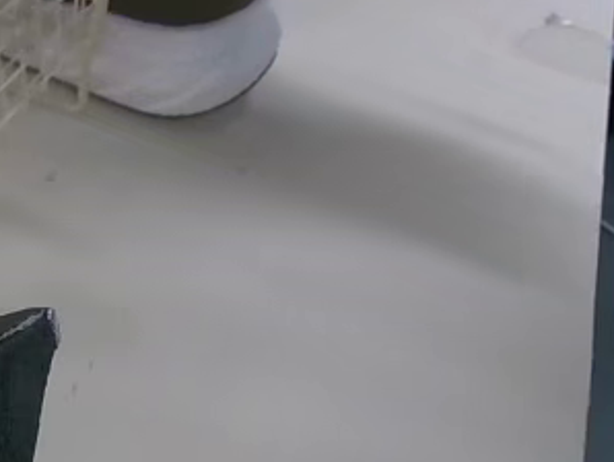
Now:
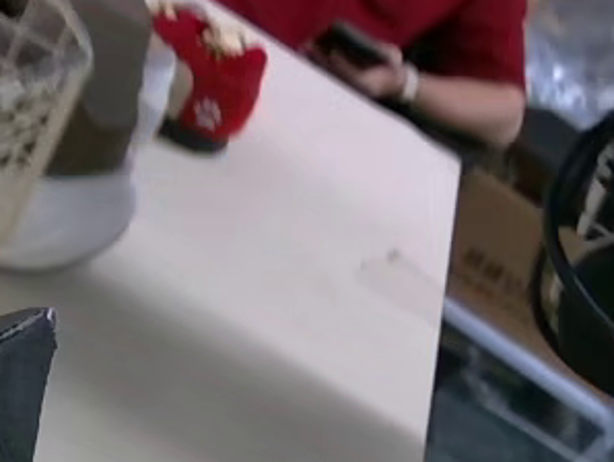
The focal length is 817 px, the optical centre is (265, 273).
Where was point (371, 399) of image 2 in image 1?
[538, 168]
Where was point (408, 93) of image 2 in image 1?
out of view
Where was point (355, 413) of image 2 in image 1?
[523, 184]
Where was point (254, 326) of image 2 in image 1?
[412, 121]
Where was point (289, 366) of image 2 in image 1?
[451, 151]
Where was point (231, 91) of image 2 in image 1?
out of view
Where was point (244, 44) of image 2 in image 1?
out of view
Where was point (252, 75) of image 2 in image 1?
out of view
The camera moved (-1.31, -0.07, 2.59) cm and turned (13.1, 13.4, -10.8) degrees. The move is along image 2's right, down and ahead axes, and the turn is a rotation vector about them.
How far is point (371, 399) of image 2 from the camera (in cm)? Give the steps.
Match in image 1: (538, 168)
Lens distortion: small
Corrected for the turn = (538, 168) rotated by (-13.1, -13.4, 10.8) degrees = (335, 389)
Disparity in x = 335 − 371 = -36 px
Pixels from centre = 335 − 265 = 70 px
Depth = (focal length × move right − pixels from centre × move ahead) ÷ disparity = (817 × (-1.31) − 70 × 2.59) ÷ (-36) = (-1070.27 − 181.3) ÷ (-36) = -1251.57 ÷ (-36) = 34.8 cm
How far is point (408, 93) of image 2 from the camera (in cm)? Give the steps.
Match in image 1: out of view, so can't triangulate
Estimated depth ≈ 110.7 cm
